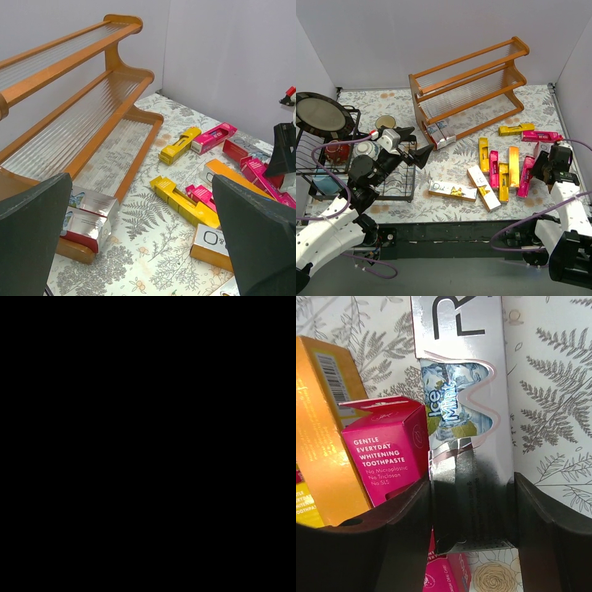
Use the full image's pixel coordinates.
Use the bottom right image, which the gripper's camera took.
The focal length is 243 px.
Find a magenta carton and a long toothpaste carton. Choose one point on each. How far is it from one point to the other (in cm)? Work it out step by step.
Magenta carton: pixel (387, 449), depth ≈ 15.0 cm
Long toothpaste carton: pixel (464, 389), depth ≈ 12.6 cm
Difference across the image ≈ 5.9 cm
Depth difference = 15.0 - 12.6 = 2.4 cm
Distance = √(difference across the image² + depth difference²) = √(5.9² + 2.4²) = 6.4 cm
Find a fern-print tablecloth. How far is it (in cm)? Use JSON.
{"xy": [587, 419], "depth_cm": 17.8}
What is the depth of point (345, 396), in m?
0.168
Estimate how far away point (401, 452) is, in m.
0.149
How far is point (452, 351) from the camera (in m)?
0.125
